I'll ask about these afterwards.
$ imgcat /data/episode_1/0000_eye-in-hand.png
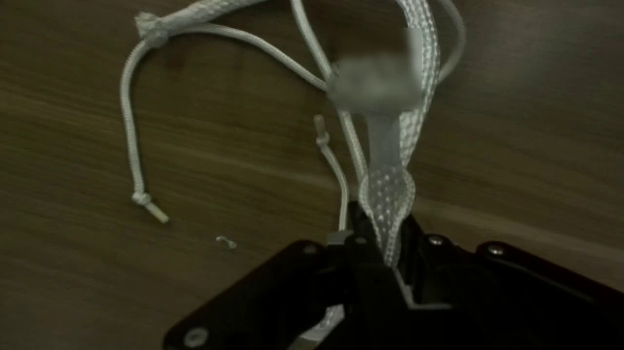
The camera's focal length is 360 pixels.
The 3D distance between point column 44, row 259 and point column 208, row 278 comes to 13.0 cm.
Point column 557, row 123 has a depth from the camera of 28.0 cm.
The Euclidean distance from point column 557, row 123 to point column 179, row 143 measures 29.4 cm.
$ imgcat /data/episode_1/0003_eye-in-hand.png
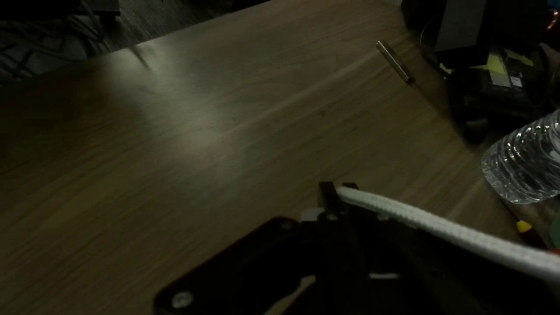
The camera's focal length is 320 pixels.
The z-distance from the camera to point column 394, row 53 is 37.0 cm.
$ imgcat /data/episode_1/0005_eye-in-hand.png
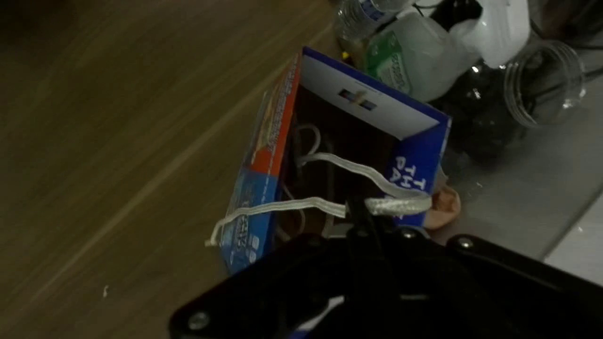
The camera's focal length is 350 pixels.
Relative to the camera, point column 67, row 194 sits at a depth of 46.4 cm.
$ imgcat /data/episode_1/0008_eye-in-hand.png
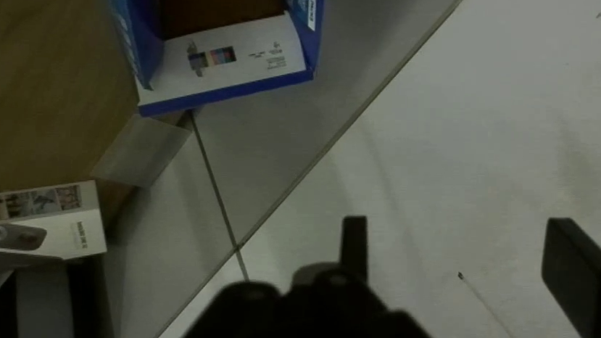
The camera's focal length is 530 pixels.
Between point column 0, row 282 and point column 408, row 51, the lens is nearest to point column 408, row 51.
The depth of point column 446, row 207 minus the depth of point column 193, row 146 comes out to -36.9 cm.
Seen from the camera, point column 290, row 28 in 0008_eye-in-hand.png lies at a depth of 51.7 cm.
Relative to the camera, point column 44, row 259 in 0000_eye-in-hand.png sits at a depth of 28.4 cm.
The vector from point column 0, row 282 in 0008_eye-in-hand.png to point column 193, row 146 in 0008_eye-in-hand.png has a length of 35.7 cm.
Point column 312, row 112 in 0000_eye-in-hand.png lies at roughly 27.5 cm from the camera.
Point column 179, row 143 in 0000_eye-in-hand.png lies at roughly 27.5 cm from the camera.
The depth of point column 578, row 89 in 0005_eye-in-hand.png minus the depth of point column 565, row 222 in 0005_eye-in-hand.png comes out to 10.3 cm.
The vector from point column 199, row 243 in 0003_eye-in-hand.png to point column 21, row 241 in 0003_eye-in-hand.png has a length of 10.3 cm.
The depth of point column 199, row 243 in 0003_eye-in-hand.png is 21.7 cm.
